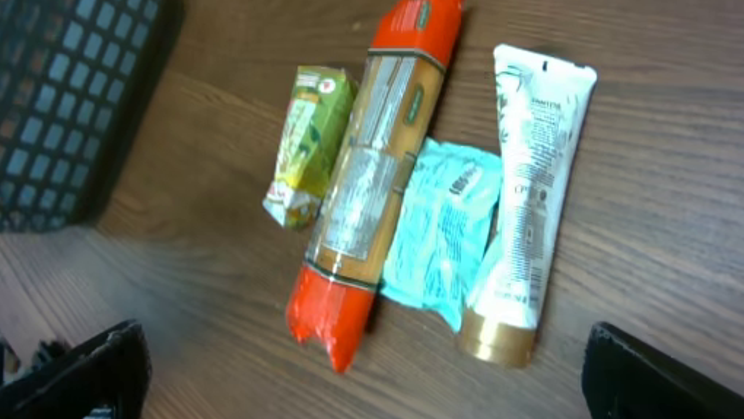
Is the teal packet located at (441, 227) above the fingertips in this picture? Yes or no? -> Yes.
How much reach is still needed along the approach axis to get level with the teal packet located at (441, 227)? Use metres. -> Around 0.221 m.
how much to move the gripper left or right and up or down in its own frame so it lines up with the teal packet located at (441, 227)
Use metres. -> 0.054 m right / 0.103 m down.
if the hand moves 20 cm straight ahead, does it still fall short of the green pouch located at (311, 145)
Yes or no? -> Yes.
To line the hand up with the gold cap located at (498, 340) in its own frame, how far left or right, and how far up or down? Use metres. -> 0.082 m right / 0.141 m down.
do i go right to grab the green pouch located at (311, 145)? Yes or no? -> No.
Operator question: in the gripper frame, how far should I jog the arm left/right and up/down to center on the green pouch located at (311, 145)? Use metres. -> 0.046 m left / 0.073 m down.
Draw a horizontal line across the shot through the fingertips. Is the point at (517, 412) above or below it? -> Below.
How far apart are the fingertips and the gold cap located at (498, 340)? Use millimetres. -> Around 221 mm.
